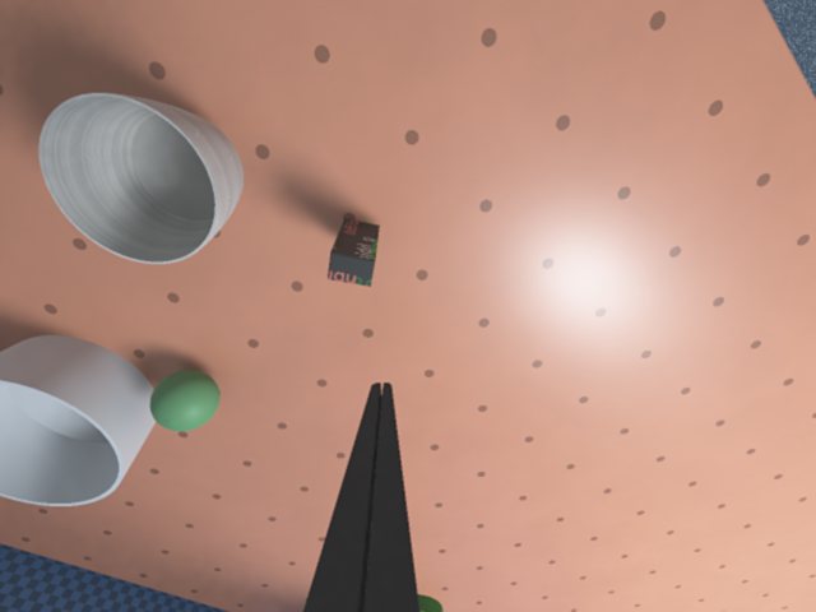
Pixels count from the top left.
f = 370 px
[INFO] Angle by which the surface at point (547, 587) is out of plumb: 90°
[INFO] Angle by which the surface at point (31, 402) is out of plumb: 90°
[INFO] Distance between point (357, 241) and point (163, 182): 0.117 meters
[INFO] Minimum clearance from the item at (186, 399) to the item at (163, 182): 0.103 meters
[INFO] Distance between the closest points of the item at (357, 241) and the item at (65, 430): 0.182 meters
